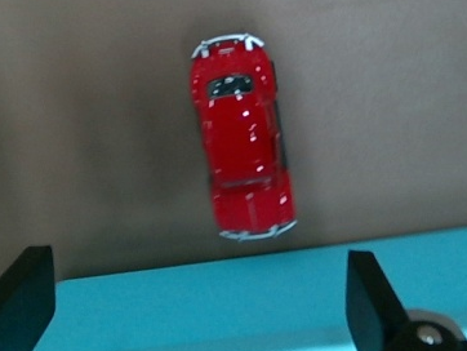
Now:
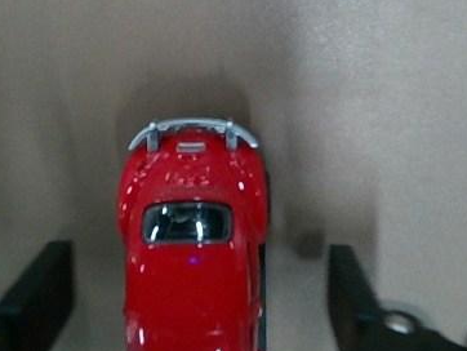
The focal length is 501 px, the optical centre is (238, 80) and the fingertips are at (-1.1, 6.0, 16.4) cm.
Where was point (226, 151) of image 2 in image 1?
[246, 50]
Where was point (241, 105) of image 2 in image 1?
[252, 24]
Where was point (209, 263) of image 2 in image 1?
[243, 104]
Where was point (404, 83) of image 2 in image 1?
out of view
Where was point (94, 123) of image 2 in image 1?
[168, 43]
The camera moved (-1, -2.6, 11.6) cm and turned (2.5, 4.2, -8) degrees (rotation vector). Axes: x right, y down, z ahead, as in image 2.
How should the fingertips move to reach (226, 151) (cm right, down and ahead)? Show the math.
Match in image 1: (246, 50)
Lens distortion: small
Without the rotation = (246, 50) rotated by (-2.5, -4.2, 8) degrees = (212, 71)
Disparity in y = 71 - 151 = -80 px
Pixels from centre = 71 - 80 = -9 px
Depth = (focal length * move down - pixels from centre * move ahead) / disparity = (501 * (-2.6) - (-9) * 11.6) / (-80) = (-1302.6 - (-104.4)) / (-80) = -1198.2 / (-80) = 15.0 cm
Right of the camera = (x - centre x) * depth / focal length = (226 - 238) * 15.0 / 501 = -0.4 cm
Down from the camera = (y - centre y) * depth / focal length = (151 - 80) * 15.0 / 501 = 2.1 cm
Offset = (right, down, depth) - fingertips = (-0.4, 2.1, 15.0) - (-1.1, 6.0, 16.4) = (0.7, -3.9, -1.4) cm
Between the fingers? no
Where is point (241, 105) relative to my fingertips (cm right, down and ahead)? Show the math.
Match in image 1: (252, 24)
Lens distortion: small
Without the rotation = (252, 24) rotated by (-2.5, -4.2, 8) degrees = (221, 46)
Disparity in y = 46 - 105 = -59 px
Pixels from centre = 46 - 80 = -34 px
Depth = (focal length * move down - pixels from centre * move ahead) / disparity = (501 * (-2.6) - (-34) * 11.6) / (-59) = (-1302.6 - (-394.4)) / (-59) = -908.2 / (-59) = 15.4 cm
Right of the camera = (x - centre x) * depth / focal length = (241 - 238) * 15.4 / 501 = 0.1 cm
Down from the camera = (y - centre y) * depth / focal length = (105 - 80) * 15.4 / 501 = 0.8 cm
Offset = (right, down, depth) - fingertips = (0.1, 0.8, 15.4) - (-1.1, 6.0, 16.4) = (1.2, -5.2, -1.0) cm
Between the fingers? no
